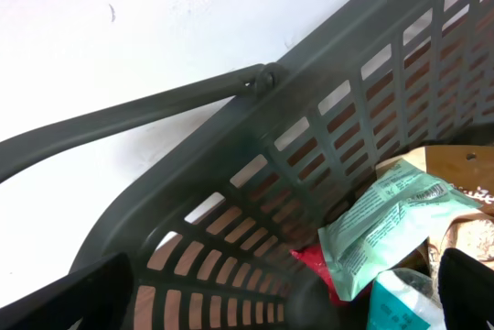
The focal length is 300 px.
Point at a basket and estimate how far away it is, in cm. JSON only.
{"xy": [382, 90], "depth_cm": 20.9}
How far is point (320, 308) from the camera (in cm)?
32.8
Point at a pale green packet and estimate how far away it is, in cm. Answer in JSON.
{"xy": [409, 205], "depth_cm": 23.4}
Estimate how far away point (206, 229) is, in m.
0.198
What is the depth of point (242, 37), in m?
0.303
